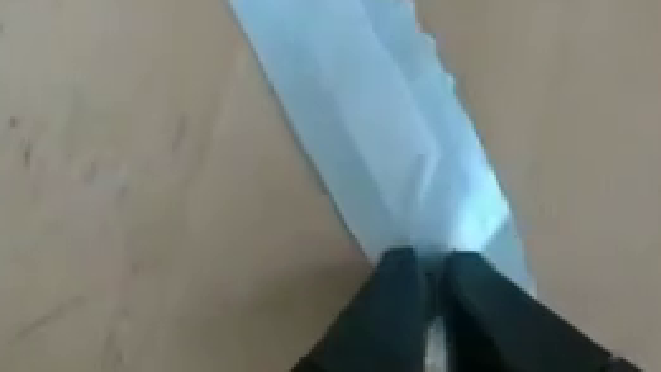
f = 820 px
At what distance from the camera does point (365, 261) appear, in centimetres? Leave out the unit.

9.4

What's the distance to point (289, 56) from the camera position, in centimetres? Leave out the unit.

9.4

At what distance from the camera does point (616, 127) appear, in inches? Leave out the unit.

3.7

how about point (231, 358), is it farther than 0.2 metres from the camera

nope

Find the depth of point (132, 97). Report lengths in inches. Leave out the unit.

3.6

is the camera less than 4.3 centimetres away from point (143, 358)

nope

